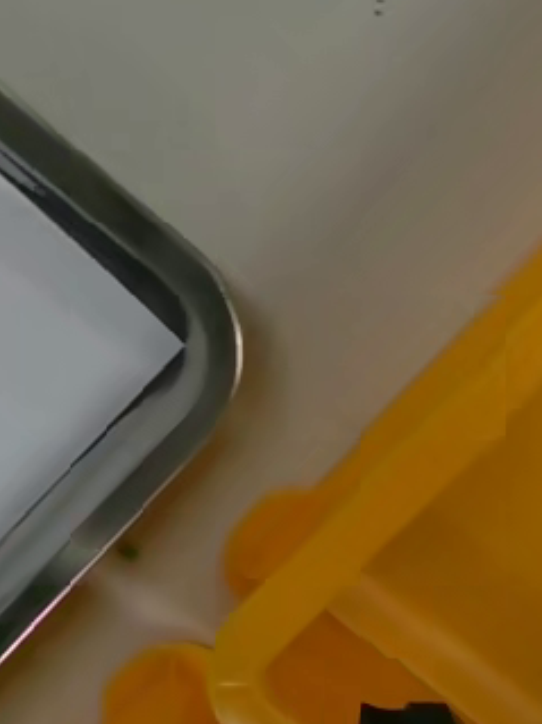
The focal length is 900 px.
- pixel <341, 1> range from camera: 25.8 centimeters
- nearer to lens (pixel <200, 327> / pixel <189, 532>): pixel <200, 327>
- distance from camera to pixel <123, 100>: 26.2 centimeters
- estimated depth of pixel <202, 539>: 30.6 centimeters
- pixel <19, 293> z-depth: 27.2 centimeters
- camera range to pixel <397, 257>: 28.2 centimeters
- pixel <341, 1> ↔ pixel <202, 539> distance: 17.7 centimeters
